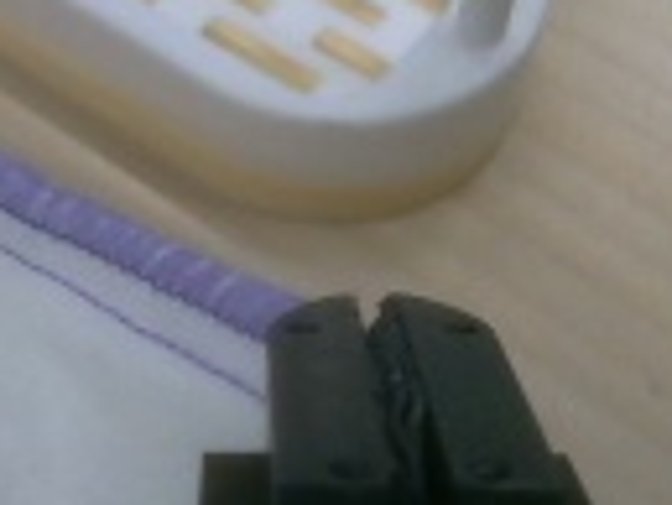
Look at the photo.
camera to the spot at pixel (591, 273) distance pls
0.182 metres
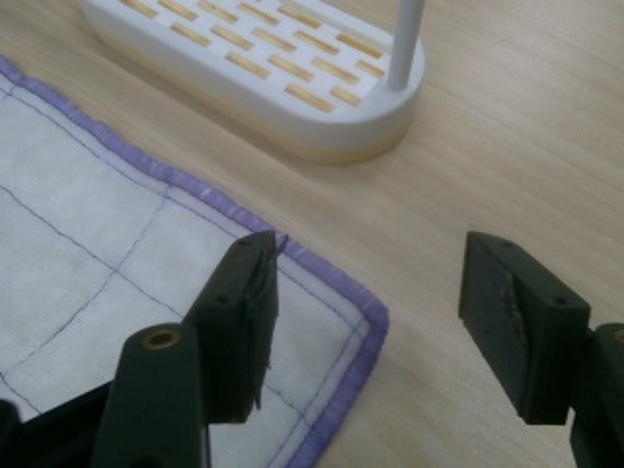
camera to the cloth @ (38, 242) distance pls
0.159 metres
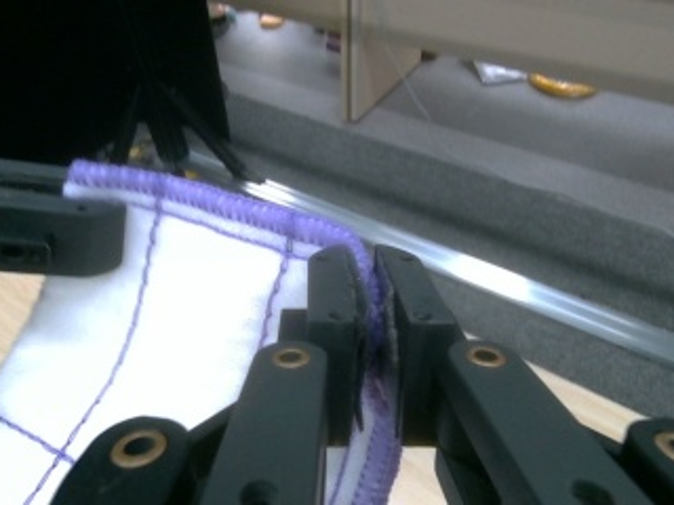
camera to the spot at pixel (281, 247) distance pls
0.116 metres
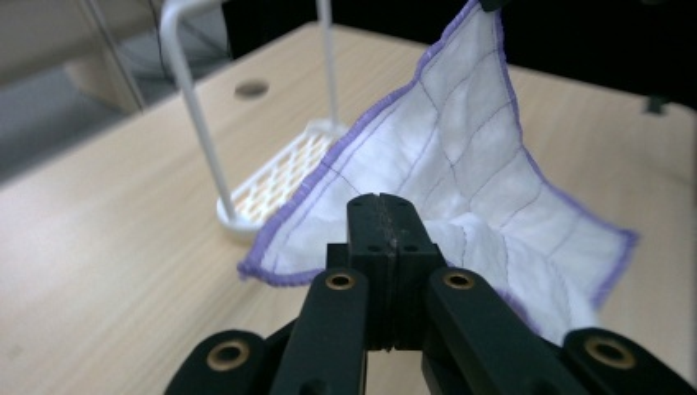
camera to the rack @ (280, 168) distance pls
0.366 metres
